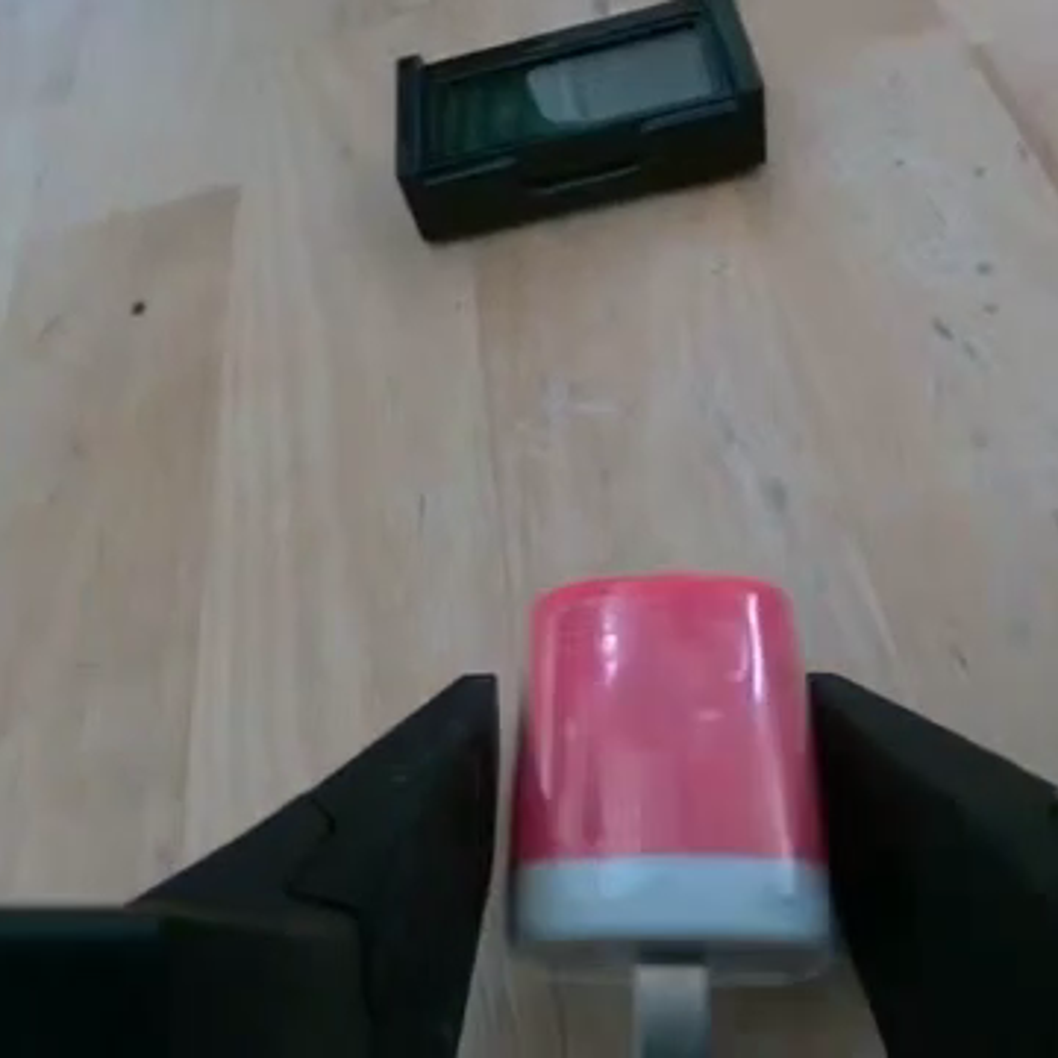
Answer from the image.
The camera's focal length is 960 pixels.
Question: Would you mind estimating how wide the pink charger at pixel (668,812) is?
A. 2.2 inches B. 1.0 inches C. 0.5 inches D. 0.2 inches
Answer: B

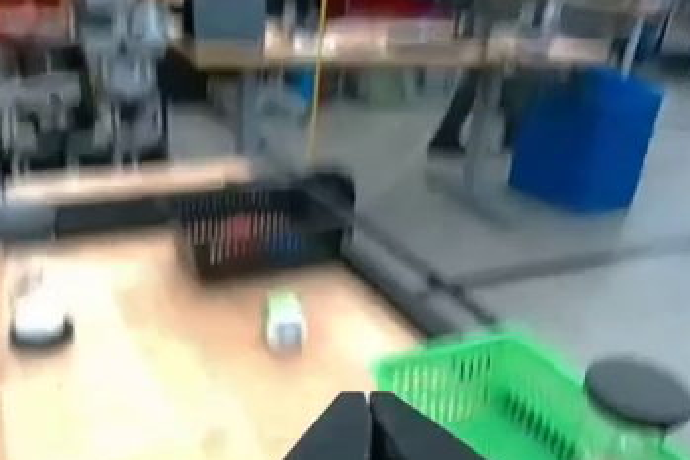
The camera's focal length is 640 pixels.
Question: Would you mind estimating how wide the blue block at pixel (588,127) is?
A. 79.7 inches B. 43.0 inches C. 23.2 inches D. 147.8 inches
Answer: C

